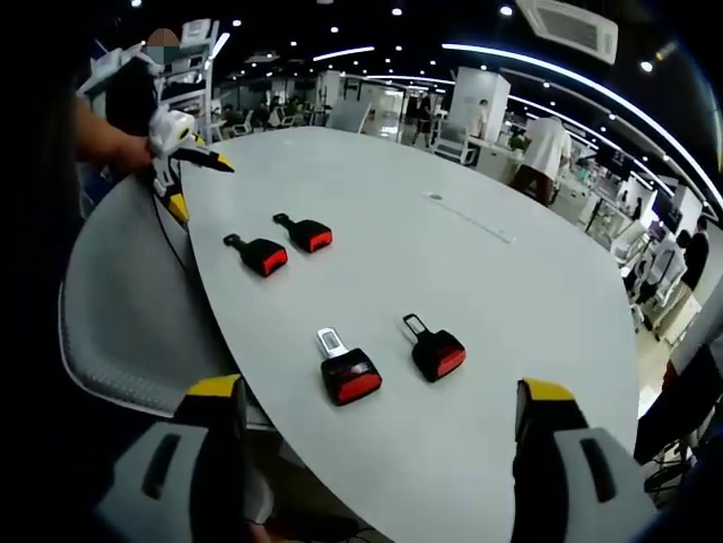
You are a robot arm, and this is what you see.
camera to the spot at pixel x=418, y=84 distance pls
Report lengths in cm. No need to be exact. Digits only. 508
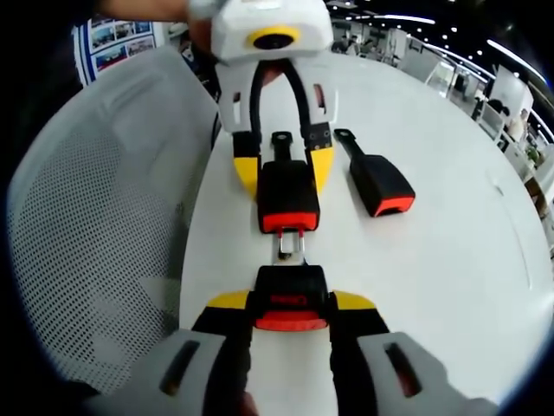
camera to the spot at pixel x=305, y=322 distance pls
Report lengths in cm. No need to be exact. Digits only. 10
